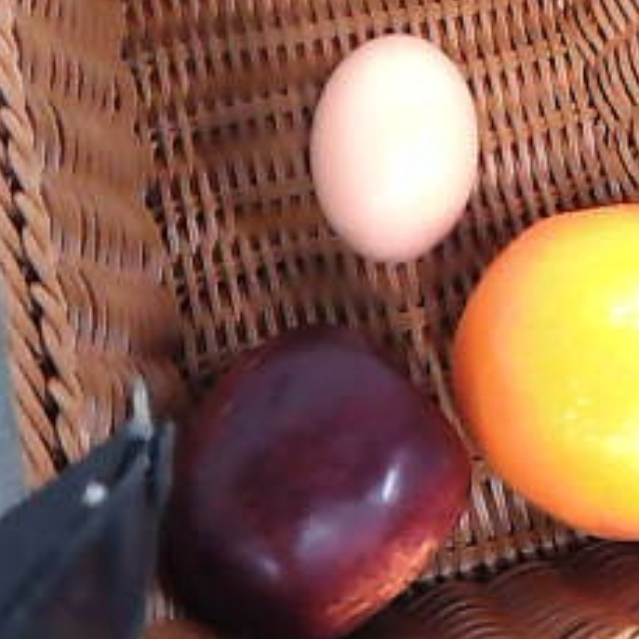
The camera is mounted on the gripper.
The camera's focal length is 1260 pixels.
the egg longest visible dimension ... 59 mm
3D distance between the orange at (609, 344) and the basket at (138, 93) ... 155 mm
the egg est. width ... 42 mm
